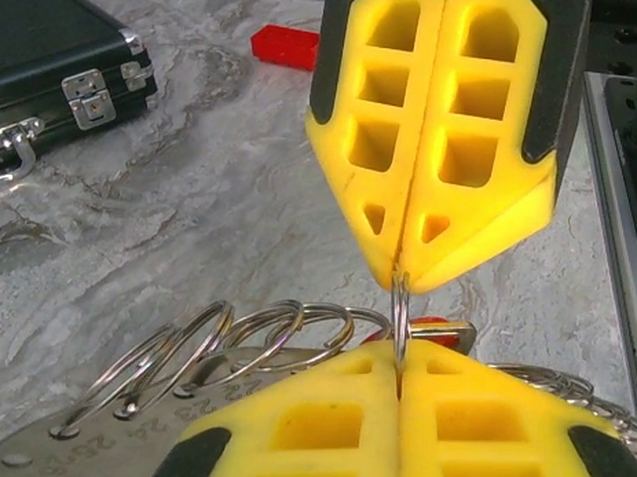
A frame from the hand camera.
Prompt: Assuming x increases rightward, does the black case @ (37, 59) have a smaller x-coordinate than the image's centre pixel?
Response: Yes

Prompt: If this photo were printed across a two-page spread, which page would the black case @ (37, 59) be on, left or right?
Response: Left

